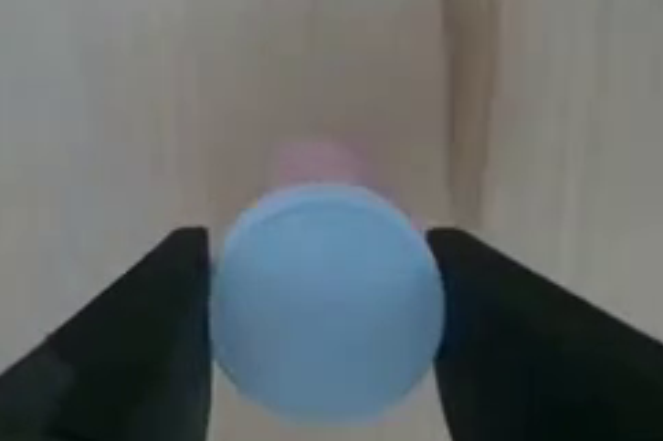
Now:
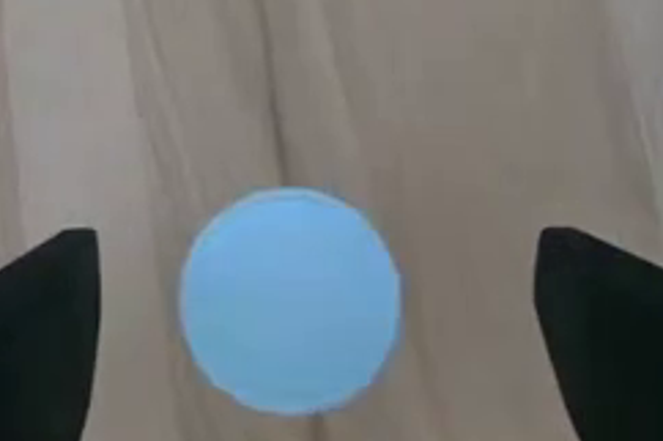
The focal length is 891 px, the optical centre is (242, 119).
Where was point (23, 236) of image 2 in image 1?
out of view
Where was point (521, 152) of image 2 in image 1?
out of view
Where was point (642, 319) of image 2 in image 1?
on the gripper
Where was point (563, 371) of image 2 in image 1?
on the gripper
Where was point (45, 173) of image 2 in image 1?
out of view
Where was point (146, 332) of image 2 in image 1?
out of view
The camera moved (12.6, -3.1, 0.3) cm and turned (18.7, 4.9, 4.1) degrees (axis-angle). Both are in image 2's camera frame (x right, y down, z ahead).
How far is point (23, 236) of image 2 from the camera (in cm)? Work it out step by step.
Same point in image 1: out of view, so can't triangulate
Depth ≈ 16.1 cm
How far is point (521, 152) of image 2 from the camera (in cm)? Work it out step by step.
Same point in image 1: out of view, so can't triangulate
Depth ≈ 16.0 cm
